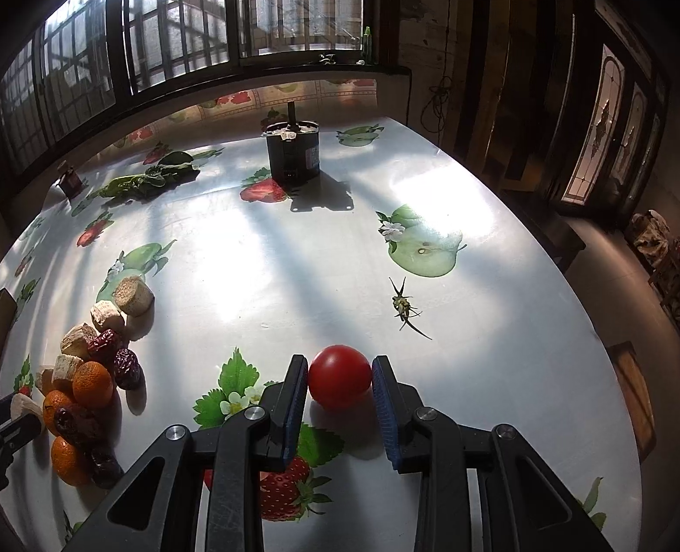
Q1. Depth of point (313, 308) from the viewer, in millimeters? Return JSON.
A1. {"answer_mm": 163}

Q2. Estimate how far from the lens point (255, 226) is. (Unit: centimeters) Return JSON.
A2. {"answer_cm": 22.3}

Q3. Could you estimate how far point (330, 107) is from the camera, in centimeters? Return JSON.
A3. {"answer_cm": 45.1}

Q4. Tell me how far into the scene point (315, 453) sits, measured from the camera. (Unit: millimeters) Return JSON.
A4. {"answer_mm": 104}

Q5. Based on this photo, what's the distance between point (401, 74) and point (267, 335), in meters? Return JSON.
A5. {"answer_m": 1.262}

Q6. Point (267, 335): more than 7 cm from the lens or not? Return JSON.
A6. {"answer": true}

